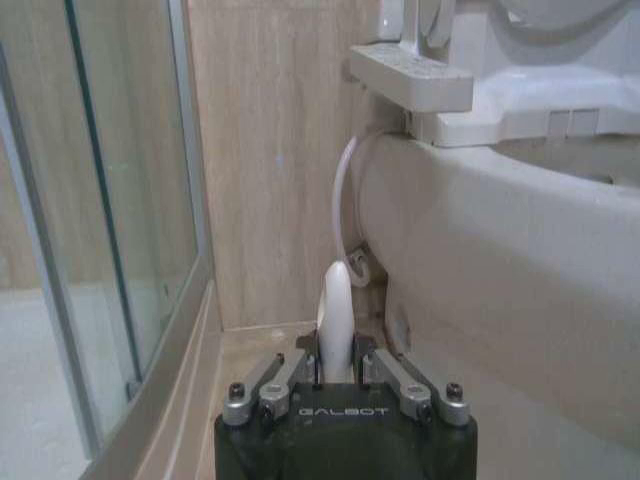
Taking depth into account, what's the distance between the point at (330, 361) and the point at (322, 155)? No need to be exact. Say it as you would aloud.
Five hundred sixty-two millimetres
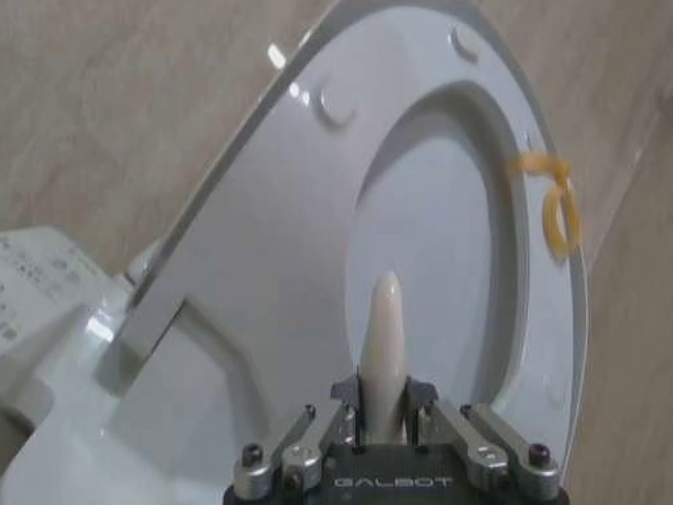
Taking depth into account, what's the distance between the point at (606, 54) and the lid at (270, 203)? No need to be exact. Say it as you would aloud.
Nine hundred seventy-five millimetres
